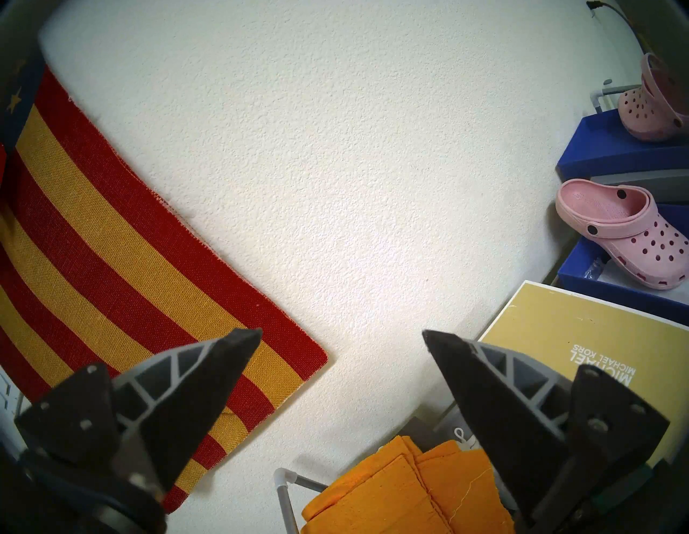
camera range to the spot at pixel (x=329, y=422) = 37 centimeters
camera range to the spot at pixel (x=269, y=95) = 27 centimeters
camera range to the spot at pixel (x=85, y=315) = 24 centimeters
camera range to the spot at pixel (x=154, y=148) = 25 centimeters
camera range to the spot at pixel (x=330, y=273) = 33 centimeters
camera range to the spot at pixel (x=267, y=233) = 30 centimeters
